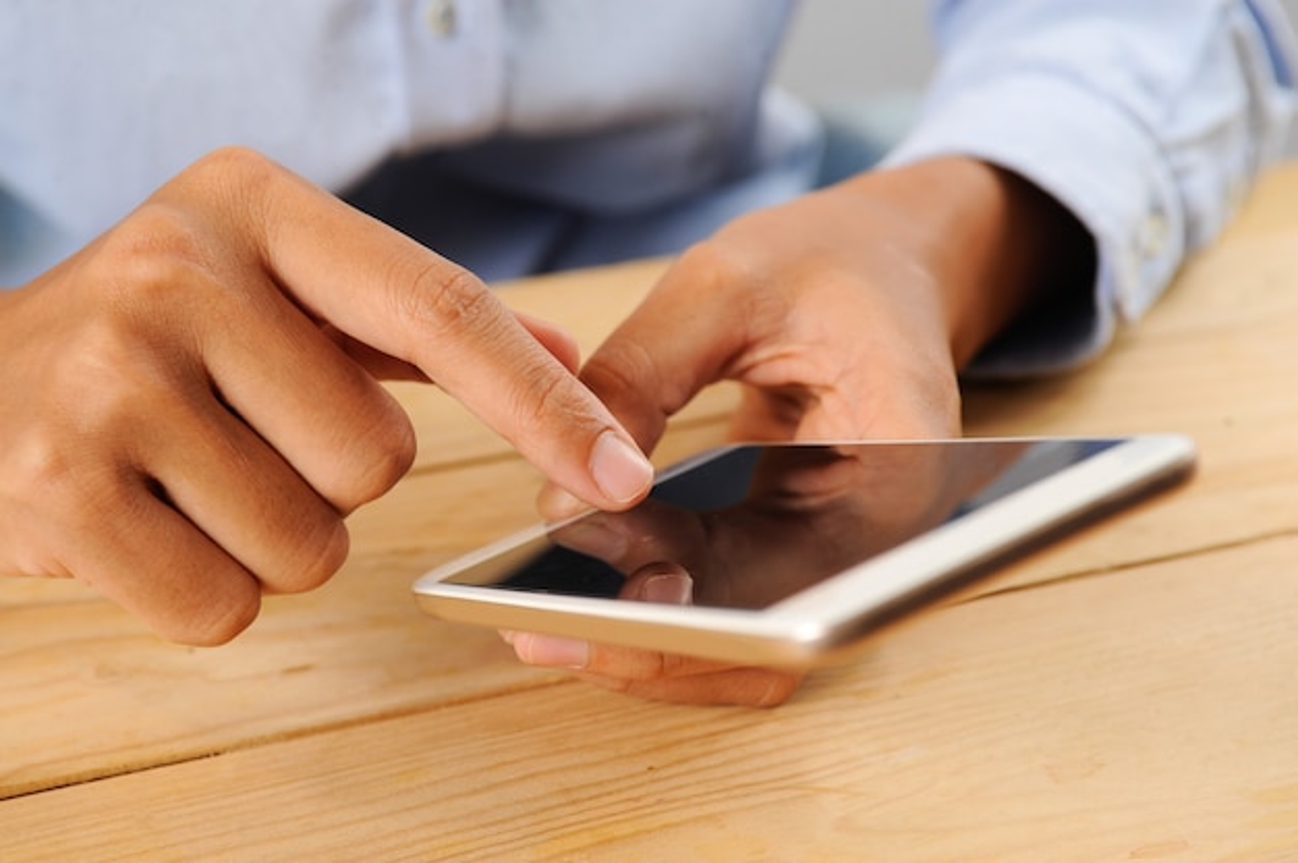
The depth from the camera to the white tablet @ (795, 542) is forty-one centimetres.
